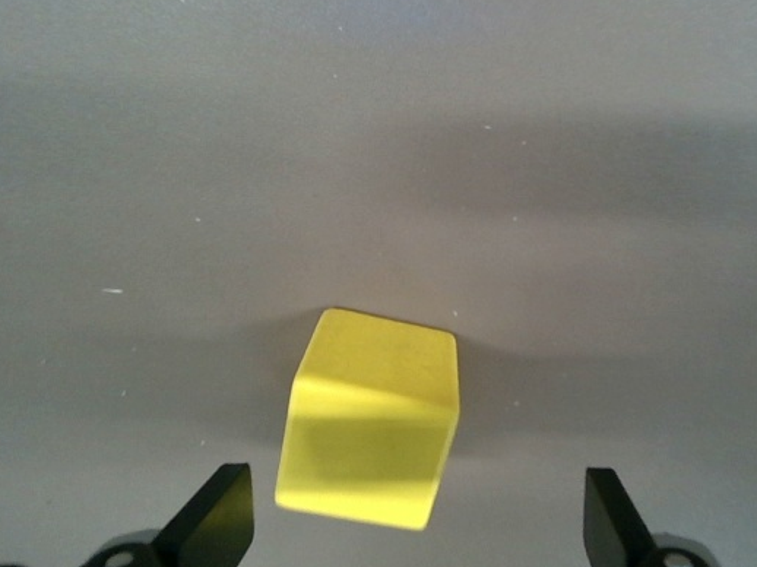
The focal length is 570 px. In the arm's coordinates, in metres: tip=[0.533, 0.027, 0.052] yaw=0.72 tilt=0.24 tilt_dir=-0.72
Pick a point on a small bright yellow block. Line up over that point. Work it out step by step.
Small bright yellow block: pixel (374, 405)
Going straight down, the gripper lands at: (423, 469)
Offset right in the image ≈ -0.014 m
Offset up in the image ≈ 0.022 m
Image right, in the arm's axes = (cos(yaw), sin(yaw)) = (cos(0.72), sin(0.72)) = (0.752, 0.659)
Image up, in the arm's axes = (-sin(yaw), cos(yaw)) = (-0.659, 0.752)
Move = offset right * image right + offset up * image up = -0.014 * (0.752, 0.659) + 0.022 * (-0.659, 0.752) = (-0.025, 0.007) m
Target = tip + move = (0.533, 0.027) + (-0.025, 0.007) = (0.508, 0.034) m
Length of the move = sqrt((-0.025)^2 + 0.007^2) = 0.026 m
Lined up to begin with (within 0.02 m)? 0.026 >= 0.02, so no
